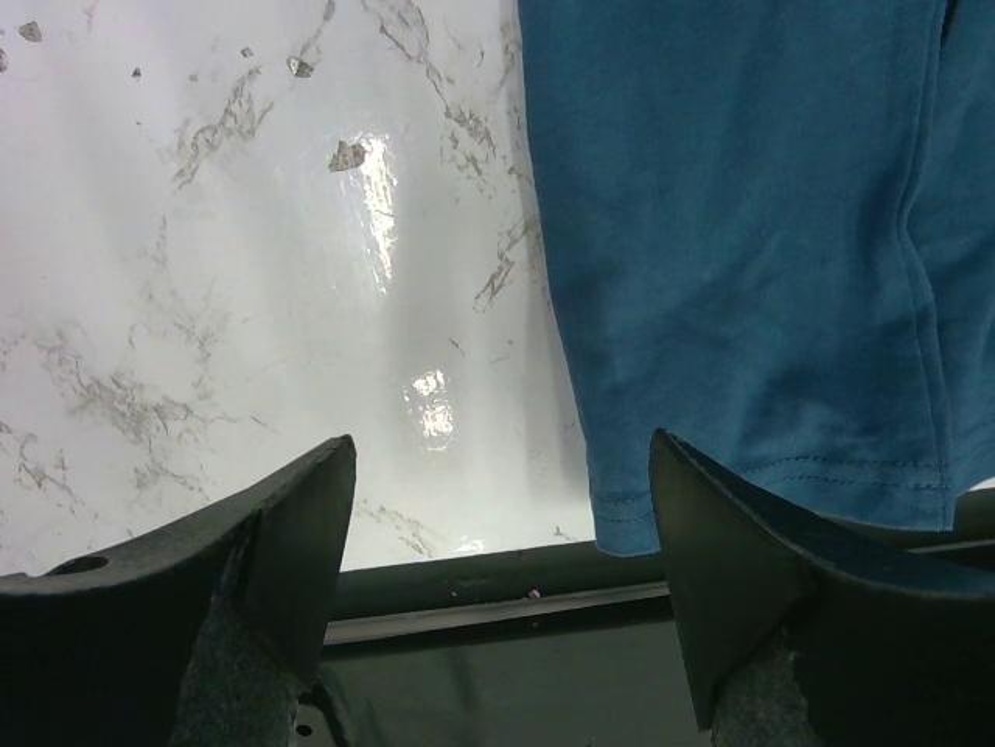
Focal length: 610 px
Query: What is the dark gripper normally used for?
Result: Grasping and holding objects.
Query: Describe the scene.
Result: A blue piece of fabric with stitched edges lies on the right side of a glossy white, marble-patterned surface. Two dark gripper fingers reach in from the bottom corners, one of them overlapping the fabric's lower edge. Beyond the edge of the white surface, at the bottom, is a dark grey-green area.
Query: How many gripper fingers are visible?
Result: Two.
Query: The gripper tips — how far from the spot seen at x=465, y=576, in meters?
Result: About 0.097 meters
